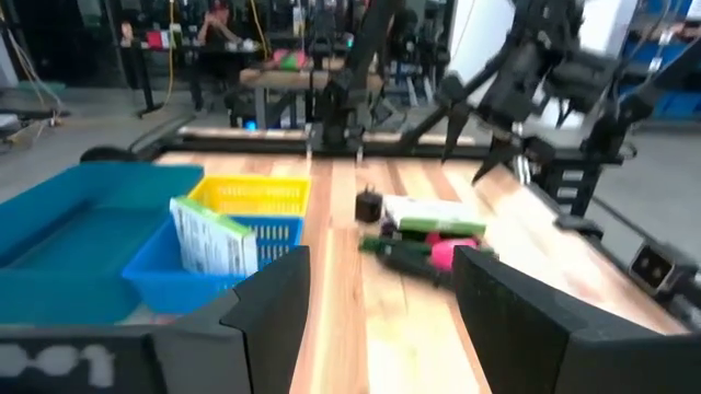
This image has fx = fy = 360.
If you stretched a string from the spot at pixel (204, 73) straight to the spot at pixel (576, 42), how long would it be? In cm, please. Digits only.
453
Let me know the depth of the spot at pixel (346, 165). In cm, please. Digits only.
74
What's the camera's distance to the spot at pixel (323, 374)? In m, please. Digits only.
0.30
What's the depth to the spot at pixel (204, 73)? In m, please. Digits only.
4.26
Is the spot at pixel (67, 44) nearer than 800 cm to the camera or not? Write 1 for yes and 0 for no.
1
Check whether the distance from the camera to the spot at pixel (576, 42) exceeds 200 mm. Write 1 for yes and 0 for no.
1
